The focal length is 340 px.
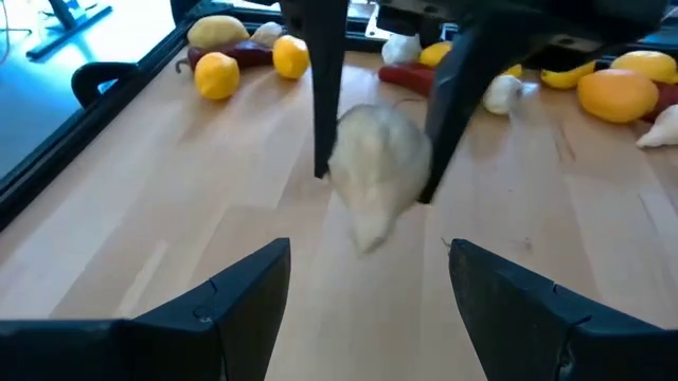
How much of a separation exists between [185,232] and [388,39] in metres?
0.381

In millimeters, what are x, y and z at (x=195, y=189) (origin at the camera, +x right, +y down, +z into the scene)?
(-148, -4, 346)

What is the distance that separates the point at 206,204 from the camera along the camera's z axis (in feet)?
1.095

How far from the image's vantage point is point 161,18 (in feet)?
8.453

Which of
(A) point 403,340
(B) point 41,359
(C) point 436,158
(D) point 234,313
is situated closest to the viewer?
(B) point 41,359

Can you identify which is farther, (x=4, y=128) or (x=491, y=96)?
(x=4, y=128)

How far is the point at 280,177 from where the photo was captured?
356 mm

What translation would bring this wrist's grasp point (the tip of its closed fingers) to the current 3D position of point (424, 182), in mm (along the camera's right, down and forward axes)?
(22, -24, 23)

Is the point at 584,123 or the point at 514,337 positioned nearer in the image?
the point at 514,337

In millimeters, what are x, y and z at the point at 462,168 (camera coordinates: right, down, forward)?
(128, -27, 363)

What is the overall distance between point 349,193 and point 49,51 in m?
3.007

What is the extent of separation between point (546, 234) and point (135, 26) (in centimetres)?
302.8

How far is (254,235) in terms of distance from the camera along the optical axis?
0.311m

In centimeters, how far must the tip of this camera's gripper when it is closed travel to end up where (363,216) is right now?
2.0

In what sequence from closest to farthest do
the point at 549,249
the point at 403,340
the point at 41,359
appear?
the point at 41,359 < the point at 403,340 < the point at 549,249

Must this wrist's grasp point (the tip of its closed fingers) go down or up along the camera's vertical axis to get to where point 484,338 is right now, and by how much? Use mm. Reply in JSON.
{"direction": "down", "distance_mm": 18}

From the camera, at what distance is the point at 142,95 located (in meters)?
0.447

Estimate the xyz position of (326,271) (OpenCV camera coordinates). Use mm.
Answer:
(-13, 65, 289)

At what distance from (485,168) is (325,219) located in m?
0.180

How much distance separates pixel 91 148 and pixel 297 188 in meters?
0.245

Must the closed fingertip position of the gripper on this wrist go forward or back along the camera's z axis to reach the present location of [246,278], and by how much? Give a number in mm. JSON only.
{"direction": "back", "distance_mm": 34}

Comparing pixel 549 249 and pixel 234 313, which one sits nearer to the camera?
pixel 234 313

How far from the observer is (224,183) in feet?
1.151

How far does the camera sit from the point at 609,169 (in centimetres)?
36.3

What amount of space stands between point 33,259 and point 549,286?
0.386m

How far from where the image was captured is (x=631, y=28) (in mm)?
121

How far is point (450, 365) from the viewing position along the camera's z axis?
24.2 cm
